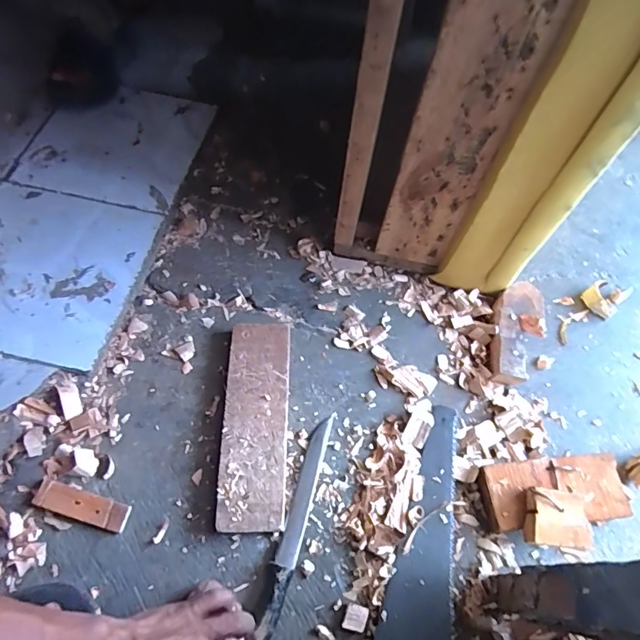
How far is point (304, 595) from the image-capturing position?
52.3 centimetres

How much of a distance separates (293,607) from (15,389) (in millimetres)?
452

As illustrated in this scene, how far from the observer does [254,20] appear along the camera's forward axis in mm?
938

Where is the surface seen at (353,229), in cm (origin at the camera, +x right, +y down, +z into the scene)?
(5.1, -13.8, 68.9)

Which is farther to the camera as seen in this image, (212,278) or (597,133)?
(212,278)

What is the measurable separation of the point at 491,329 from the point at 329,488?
1.088 feet

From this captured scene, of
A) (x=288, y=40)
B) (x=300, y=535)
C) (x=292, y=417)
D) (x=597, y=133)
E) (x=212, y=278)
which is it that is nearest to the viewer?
(x=597, y=133)

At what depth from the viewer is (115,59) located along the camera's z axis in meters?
0.817

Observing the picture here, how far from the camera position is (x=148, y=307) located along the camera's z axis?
68.6cm

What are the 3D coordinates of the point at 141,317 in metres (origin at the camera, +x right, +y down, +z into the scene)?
(-0.267, -0.004, 0.676)

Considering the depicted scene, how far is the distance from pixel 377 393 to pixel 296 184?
1.349 ft

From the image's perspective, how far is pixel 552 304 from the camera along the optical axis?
73.3 cm

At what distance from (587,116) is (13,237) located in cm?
78.9

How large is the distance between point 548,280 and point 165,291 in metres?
0.628

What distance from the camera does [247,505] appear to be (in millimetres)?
541

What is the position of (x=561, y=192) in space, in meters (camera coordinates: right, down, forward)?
(0.287, -0.152, 0.539)

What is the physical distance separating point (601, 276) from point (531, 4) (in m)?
0.518

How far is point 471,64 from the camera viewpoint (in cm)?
44.5

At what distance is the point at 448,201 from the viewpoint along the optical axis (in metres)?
0.606

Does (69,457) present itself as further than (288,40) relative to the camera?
No

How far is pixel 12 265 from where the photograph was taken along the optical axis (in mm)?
687

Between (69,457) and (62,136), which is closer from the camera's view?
(69,457)

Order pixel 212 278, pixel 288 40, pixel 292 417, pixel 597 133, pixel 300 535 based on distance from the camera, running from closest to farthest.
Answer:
pixel 597 133, pixel 300 535, pixel 292 417, pixel 212 278, pixel 288 40
